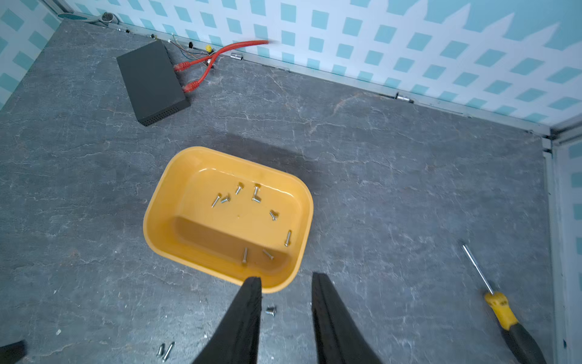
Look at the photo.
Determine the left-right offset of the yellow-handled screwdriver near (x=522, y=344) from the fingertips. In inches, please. About 13.5 inches to the right.
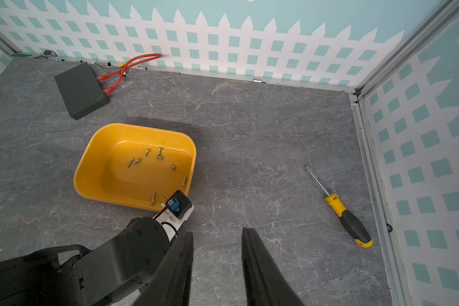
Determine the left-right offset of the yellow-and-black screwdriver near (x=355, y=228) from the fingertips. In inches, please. About 11.1 inches to the right.
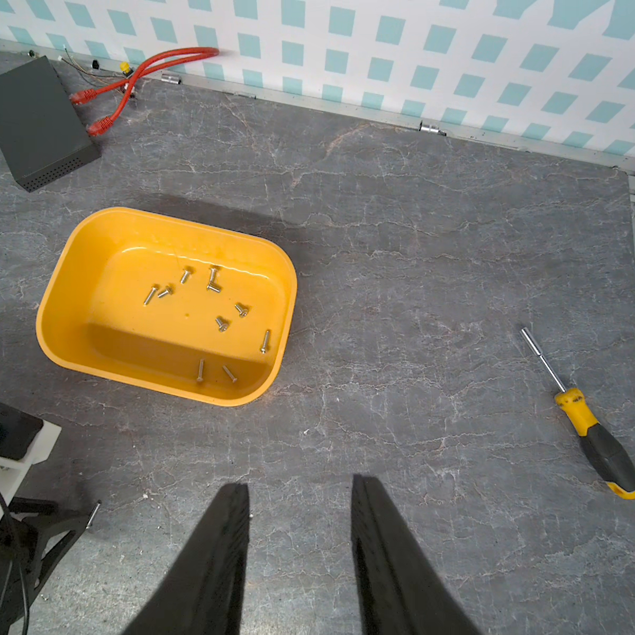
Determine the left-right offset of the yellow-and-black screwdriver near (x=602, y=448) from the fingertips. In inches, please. About 12.2 inches to the right.
